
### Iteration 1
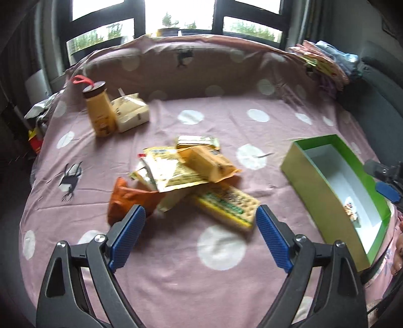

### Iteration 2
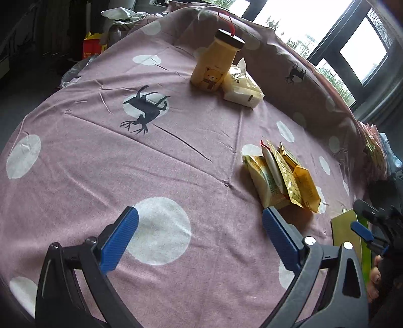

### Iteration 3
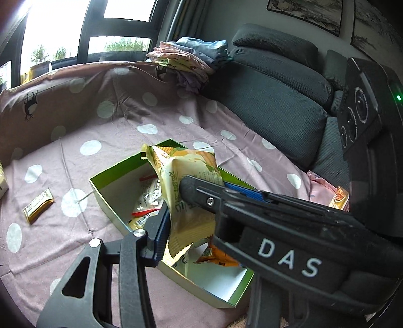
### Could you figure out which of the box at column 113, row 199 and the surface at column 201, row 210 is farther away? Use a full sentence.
When the box at column 113, row 199 and the surface at column 201, row 210 are compared by camera distance, the farther is the box at column 113, row 199.

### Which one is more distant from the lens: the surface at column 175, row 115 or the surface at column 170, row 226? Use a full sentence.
Of the two, the surface at column 175, row 115 and the surface at column 170, row 226, the farther is the surface at column 175, row 115.

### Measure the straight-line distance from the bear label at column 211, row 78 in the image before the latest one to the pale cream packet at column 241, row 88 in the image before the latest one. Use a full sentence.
From the bear label at column 211, row 78 in the image before the latest one to the pale cream packet at column 241, row 88 in the image before the latest one it is 2.7 inches.

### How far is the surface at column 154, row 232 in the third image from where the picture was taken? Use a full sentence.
By my estimate, the surface at column 154, row 232 in the third image is 3.1 inches from the camera.

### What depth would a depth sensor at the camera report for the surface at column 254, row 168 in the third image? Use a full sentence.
Seen from the camera, the surface at column 254, row 168 in the third image lies at a depth of 18.1 inches.

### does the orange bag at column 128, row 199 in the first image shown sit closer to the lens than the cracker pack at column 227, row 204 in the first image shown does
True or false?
true

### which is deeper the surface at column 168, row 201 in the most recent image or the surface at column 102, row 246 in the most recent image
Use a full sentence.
Measured from the camera, the farther of the surface at column 168, row 201 in the most recent image and the surface at column 102, row 246 in the most recent image is the surface at column 168, row 201 in the most recent image.

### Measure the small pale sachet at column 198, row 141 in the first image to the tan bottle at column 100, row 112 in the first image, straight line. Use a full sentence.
The small pale sachet at column 198, row 141 in the first image and the tan bottle at column 100, row 112 in the first image are 9.9 inches apart.

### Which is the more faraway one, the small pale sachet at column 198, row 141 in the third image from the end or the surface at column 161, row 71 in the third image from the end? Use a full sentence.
Between the small pale sachet at column 198, row 141 in the third image from the end and the surface at column 161, row 71 in the third image from the end, the greater distance from the camera belongs to the surface at column 161, row 71 in the third image from the end.

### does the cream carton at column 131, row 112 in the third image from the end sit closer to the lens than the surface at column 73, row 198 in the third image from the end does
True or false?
false

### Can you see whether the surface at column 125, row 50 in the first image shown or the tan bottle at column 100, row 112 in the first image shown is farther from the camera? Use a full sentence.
Out of the surface at column 125, row 50 in the first image shown and the tan bottle at column 100, row 112 in the first image shown, the one further from the camera is the surface at column 125, row 50 in the first image shown.

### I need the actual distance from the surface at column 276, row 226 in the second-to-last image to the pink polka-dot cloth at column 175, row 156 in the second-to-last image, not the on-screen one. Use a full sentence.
Taking depth into account, the surface at column 276, row 226 in the second-to-last image and the pink polka-dot cloth at column 175, row 156 in the second-to-last image are 5.5 inches apart.

